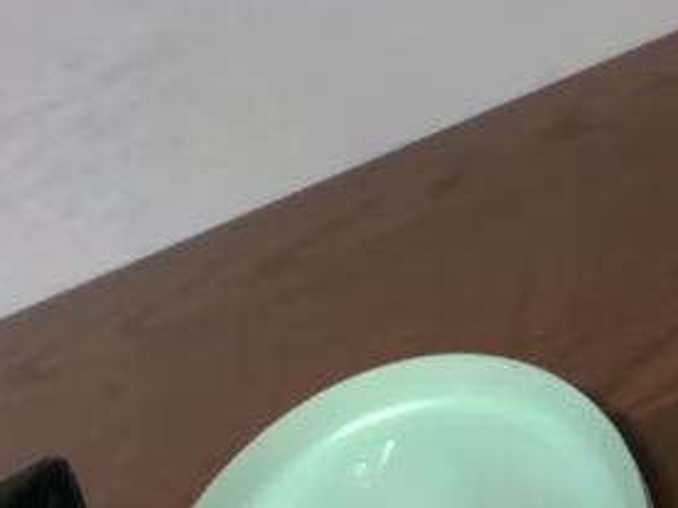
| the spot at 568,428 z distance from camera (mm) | 289 |
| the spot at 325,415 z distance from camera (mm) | 354 |
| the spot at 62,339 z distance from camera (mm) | 619 |
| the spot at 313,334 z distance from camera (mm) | 467 |
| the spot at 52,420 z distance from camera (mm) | 527 |
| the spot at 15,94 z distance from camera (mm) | 618 |
